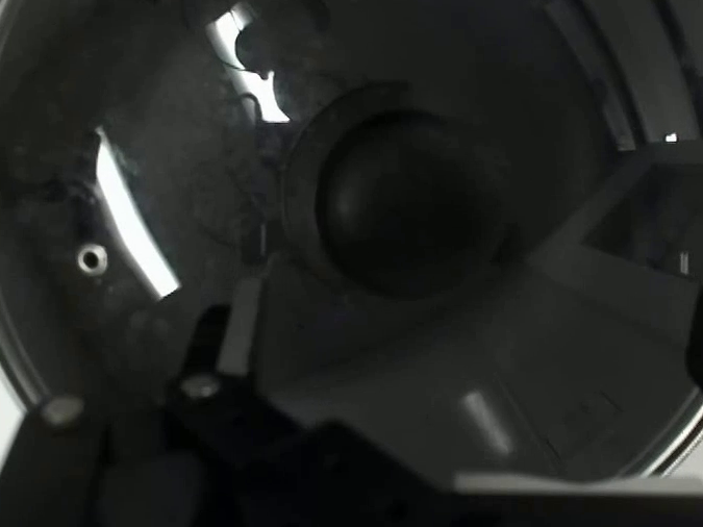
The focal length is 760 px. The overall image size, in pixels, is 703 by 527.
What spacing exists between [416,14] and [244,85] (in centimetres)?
7.9

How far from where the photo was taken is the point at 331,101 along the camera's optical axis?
32.7 centimetres

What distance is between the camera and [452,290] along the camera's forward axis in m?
0.34

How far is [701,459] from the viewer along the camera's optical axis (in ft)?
1.25

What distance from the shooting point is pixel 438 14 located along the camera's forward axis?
32.1 centimetres

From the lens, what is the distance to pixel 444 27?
1.057 ft

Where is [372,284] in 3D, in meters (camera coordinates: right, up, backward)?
(0.009, -0.009, -0.340)

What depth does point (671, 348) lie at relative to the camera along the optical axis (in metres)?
0.27

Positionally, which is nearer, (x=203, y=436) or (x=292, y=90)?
(x=203, y=436)

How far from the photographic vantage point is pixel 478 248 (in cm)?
33.9

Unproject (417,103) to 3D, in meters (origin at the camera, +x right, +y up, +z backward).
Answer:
(0.028, 0.070, -0.329)

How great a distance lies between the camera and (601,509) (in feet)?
0.32

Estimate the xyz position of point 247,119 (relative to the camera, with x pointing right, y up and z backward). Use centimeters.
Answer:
(-4.5, 6.2, -32.5)

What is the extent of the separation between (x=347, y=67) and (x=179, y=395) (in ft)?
0.78

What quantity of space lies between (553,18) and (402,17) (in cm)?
6.2

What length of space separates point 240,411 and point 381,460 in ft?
0.08

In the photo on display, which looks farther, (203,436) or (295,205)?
(295,205)

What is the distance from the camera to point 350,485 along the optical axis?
3.56 inches

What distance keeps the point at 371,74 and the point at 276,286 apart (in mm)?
102

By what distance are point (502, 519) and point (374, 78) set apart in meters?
0.26
